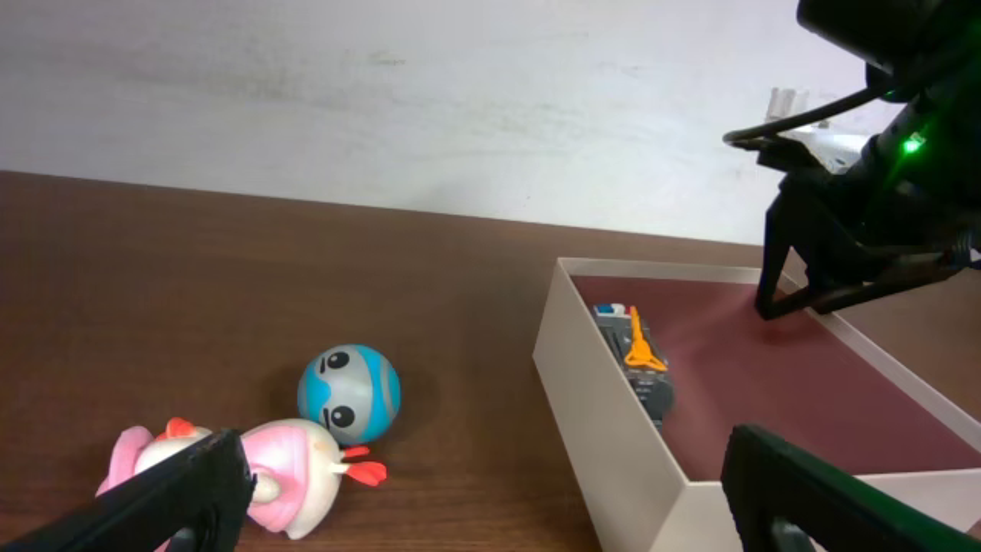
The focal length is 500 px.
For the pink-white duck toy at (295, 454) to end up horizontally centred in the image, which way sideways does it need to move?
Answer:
right
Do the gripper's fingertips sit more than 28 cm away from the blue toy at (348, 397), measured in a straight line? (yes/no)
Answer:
no
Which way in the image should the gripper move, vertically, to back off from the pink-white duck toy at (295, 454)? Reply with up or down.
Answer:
up
